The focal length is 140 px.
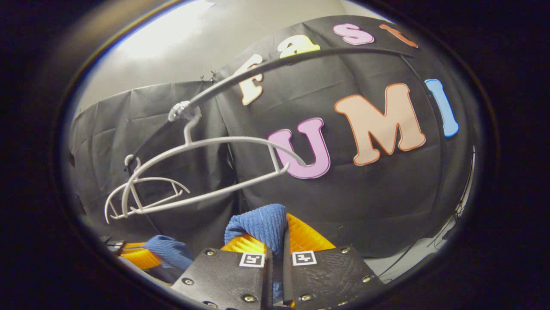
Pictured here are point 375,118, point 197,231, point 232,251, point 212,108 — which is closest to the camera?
point 232,251

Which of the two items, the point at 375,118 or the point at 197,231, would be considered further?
the point at 197,231

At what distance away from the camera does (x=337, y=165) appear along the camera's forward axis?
1.772 feet

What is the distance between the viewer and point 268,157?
2.412 ft

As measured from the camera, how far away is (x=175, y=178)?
0.605 m

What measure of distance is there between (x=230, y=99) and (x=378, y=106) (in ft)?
2.799

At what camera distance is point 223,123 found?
0.883 metres

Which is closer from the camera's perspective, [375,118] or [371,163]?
[375,118]

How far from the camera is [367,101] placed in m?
0.398

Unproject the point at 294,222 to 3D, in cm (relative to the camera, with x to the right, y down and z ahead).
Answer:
(1.6, 6.7, 11.3)

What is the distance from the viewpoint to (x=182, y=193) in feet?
2.012

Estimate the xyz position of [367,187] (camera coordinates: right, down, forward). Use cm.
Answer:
(39.1, 14.3, 48.2)

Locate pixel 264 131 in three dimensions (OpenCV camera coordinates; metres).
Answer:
(-0.061, -0.163, 0.716)

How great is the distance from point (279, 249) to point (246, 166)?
2.593ft

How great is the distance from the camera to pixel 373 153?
1.453 feet

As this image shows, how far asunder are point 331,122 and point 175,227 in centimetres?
97.8

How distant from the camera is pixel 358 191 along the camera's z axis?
50.7 cm

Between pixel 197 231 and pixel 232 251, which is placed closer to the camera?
pixel 232 251

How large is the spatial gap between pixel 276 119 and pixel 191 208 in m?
0.710

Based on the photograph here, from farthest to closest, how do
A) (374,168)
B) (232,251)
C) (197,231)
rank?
(197,231)
(374,168)
(232,251)

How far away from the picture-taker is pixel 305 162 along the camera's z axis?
62.2 centimetres

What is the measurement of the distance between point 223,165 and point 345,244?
0.933m

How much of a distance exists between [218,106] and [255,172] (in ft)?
2.032
